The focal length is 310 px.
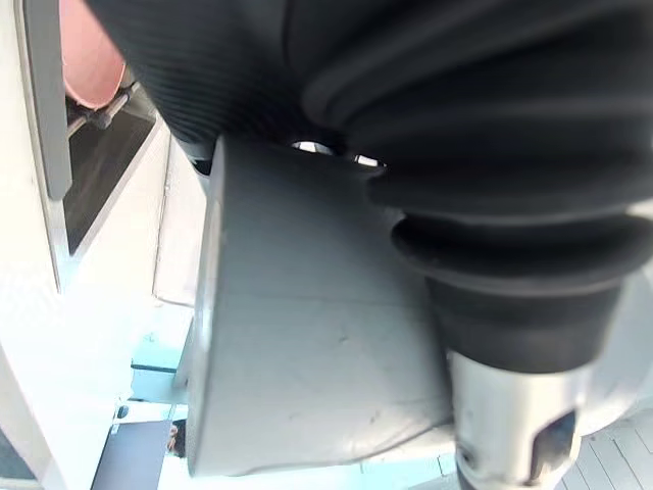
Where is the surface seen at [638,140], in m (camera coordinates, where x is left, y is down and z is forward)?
(-0.043, -0.016, 0.044)

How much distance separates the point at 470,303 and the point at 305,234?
3.7cm

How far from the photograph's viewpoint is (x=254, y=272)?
2.54 inches

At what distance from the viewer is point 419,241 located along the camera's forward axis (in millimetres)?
63

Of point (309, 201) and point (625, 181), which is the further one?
point (309, 201)

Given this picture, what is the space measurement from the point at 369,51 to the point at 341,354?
0.190ft

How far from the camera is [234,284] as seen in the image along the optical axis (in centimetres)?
6.3

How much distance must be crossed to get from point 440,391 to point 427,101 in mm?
67

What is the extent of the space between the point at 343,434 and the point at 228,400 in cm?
2.6

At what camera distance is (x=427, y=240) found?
62 mm

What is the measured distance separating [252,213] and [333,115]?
0.027 metres

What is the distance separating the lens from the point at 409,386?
7.4cm

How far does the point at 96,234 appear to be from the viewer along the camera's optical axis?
0.368 m

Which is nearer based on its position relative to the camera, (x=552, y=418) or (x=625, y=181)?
(x=625, y=181)

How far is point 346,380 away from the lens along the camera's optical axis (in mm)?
68

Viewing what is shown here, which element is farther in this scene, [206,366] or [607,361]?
[607,361]

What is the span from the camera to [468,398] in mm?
73

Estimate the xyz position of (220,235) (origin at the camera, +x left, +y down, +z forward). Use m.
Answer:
(0.024, -0.004, 0.063)

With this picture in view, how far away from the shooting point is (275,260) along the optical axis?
0.217 ft

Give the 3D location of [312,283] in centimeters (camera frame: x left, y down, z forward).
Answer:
(0.6, 0.7, 6.8)

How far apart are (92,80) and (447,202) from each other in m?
0.425
